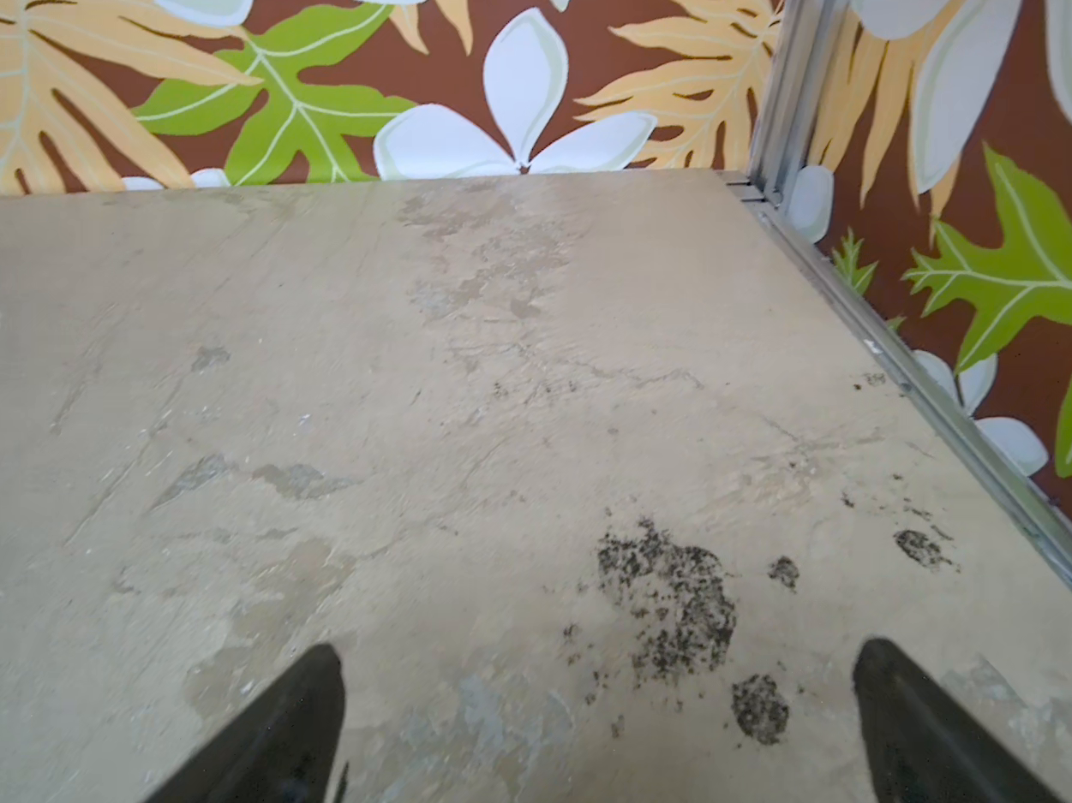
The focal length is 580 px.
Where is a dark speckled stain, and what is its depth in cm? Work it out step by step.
Location: (661, 580)
Endpoints: (627, 613), (726, 576)
Apparent span = sqrt((726 - 627)**2 + (613 - 576)**2) = 106 px
Actual span ~ 4.0 cm
Distance from the camera = focal length * actual span / apparent span = 580 * 4.0 / 106 = 21.9 cm
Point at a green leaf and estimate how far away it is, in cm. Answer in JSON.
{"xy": [308, 117], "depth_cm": 42.9}
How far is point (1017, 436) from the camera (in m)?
0.333
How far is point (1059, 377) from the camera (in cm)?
30.3
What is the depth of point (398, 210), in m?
0.401
